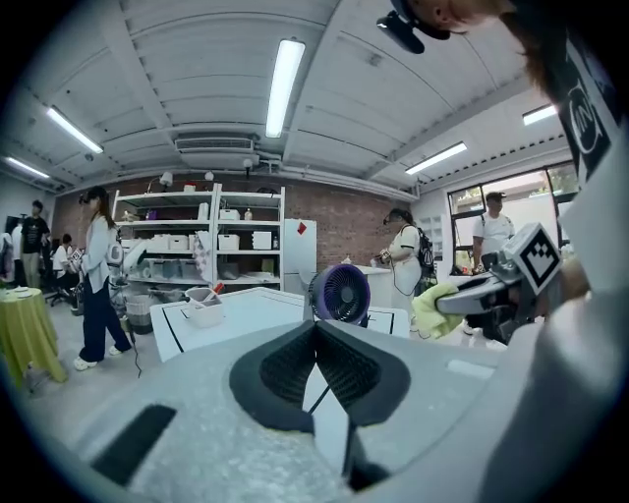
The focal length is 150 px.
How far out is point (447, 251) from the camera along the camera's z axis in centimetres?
294.0

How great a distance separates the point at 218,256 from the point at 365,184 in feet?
10.699

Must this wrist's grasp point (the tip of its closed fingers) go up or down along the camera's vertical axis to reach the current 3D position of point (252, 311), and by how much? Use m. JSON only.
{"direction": "down", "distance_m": 0.187}

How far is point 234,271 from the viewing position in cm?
199.6

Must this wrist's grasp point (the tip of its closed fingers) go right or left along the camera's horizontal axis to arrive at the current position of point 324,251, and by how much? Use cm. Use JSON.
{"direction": "right", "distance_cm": 20.2}

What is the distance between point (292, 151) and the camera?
256.1 cm

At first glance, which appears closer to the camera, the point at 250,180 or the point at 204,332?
the point at 204,332

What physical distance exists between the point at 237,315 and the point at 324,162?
10.714ft

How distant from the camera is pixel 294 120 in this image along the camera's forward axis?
1.608 m

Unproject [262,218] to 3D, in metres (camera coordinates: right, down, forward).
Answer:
(-0.975, -0.541, 2.669)

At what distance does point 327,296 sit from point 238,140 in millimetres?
2618

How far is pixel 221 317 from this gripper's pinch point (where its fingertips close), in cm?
43.6

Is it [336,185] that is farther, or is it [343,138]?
[336,185]

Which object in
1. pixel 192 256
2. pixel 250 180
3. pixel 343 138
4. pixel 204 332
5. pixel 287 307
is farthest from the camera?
pixel 250 180

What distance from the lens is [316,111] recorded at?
1620 millimetres

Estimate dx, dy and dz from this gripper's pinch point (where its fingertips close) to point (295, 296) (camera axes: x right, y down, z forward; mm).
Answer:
(-107, 196, 617)

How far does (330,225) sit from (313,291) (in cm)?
291.0

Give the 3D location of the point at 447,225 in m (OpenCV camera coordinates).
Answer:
(3.359, -0.553, 2.989)

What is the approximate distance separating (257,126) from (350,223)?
2642 mm

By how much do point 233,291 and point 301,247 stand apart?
1.430 m

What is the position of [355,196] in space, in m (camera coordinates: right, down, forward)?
(0.982, -1.227, 3.431)

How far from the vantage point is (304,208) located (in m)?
2.993

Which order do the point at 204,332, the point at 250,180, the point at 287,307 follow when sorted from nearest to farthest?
the point at 204,332, the point at 287,307, the point at 250,180

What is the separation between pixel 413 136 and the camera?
1.858m

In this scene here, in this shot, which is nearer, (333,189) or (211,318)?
(211,318)

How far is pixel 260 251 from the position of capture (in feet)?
6.770

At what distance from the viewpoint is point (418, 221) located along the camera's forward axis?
363.1cm
